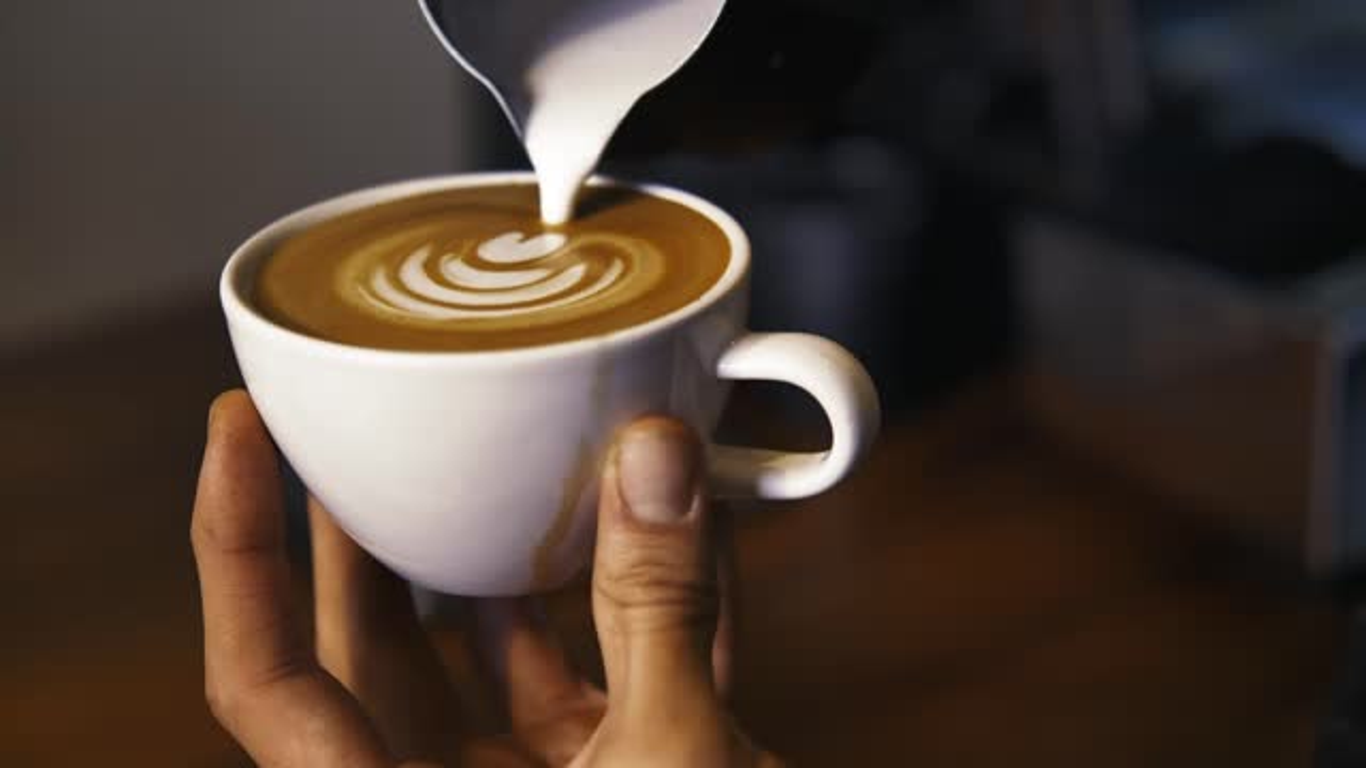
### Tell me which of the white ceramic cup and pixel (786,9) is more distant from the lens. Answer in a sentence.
Given the white ceramic cup and pixel (786,9), the farther one from the lens is pixel (786,9).

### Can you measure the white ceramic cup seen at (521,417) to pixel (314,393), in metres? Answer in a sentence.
As the crow flies, the white ceramic cup seen at (521,417) to pixel (314,393) is 0.039 m.

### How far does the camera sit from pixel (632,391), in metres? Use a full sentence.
The distance between the camera and pixel (632,391) comes out to 0.403 m.

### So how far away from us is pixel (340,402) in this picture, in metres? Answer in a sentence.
From where the picture was taken, pixel (340,402) is about 0.398 m away.

